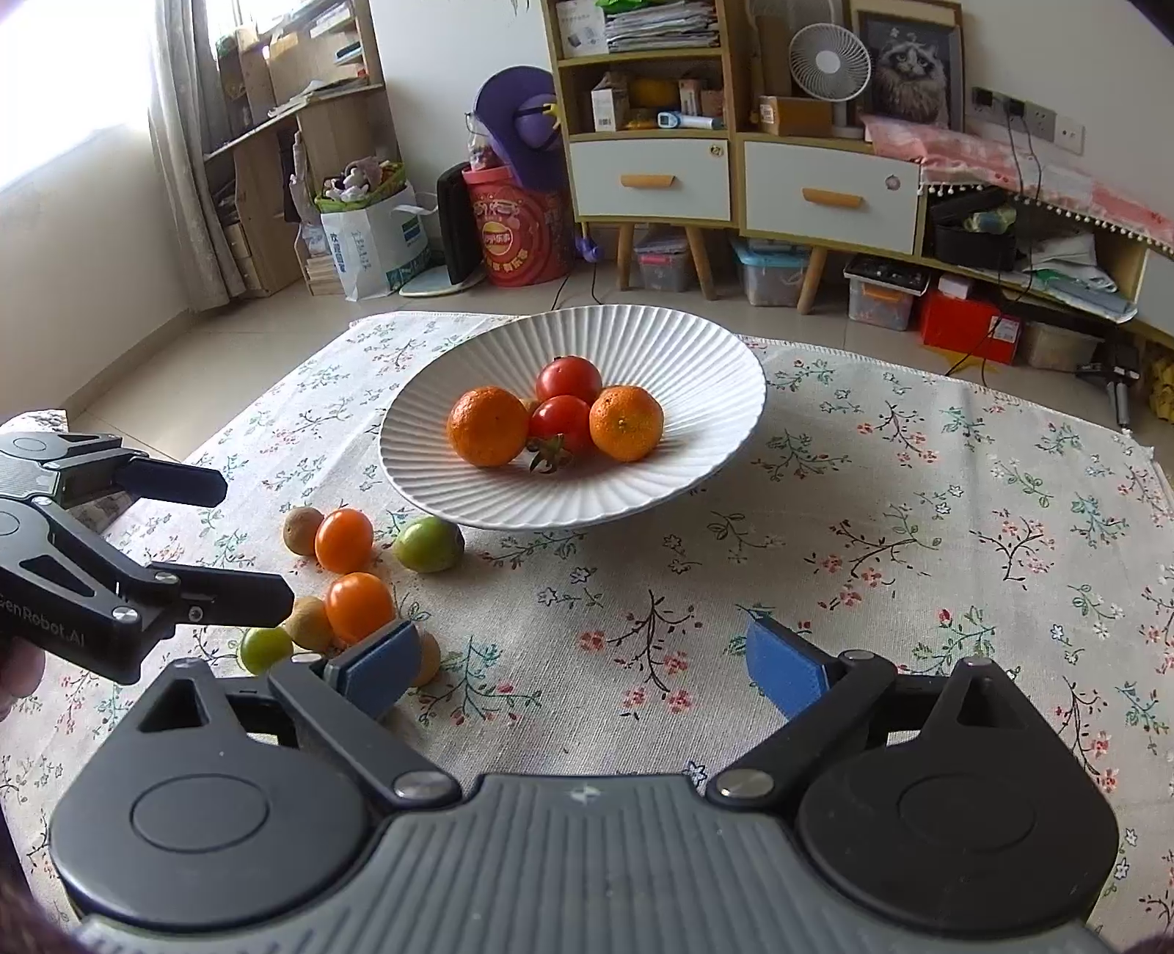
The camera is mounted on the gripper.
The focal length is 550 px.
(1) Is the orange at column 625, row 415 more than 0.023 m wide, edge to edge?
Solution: yep
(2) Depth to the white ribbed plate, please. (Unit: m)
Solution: approx. 0.291 m
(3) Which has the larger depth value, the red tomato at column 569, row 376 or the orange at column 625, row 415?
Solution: the red tomato
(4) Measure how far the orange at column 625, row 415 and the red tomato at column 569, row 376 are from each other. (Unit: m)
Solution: approx. 0.061 m
